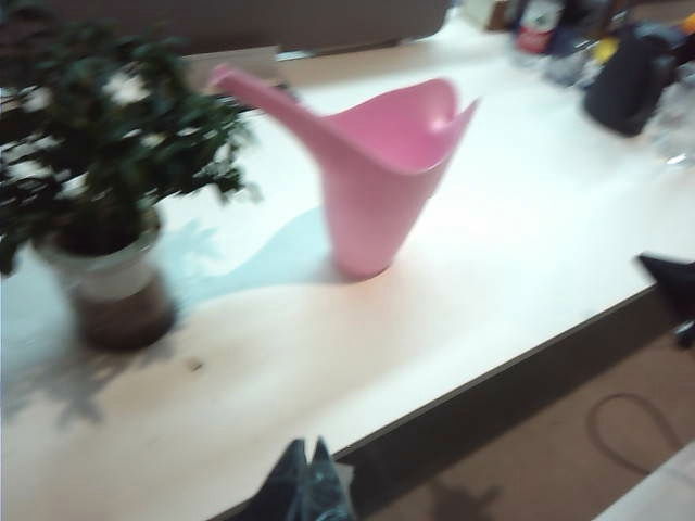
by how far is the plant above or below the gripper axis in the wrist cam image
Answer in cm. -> Up: 0.2 cm
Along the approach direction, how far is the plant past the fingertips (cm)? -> 23.0 cm
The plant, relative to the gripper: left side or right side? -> Left
